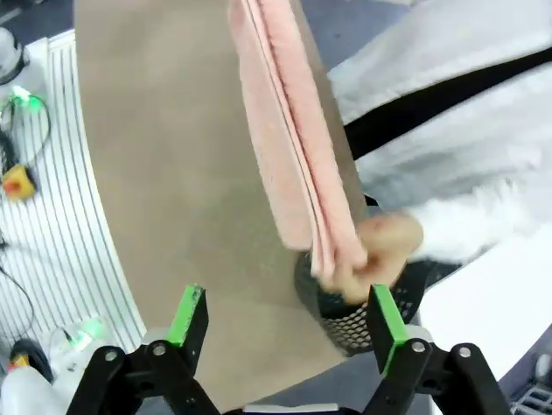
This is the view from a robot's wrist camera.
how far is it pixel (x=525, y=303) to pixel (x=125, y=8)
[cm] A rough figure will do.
170 centimetres
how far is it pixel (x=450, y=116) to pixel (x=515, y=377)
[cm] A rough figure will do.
323 centimetres
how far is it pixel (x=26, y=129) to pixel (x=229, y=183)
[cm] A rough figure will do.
63 centimetres
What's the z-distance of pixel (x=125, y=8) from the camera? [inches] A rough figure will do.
25 inches
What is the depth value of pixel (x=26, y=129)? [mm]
678 millimetres
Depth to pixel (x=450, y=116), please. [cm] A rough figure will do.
48 centimetres
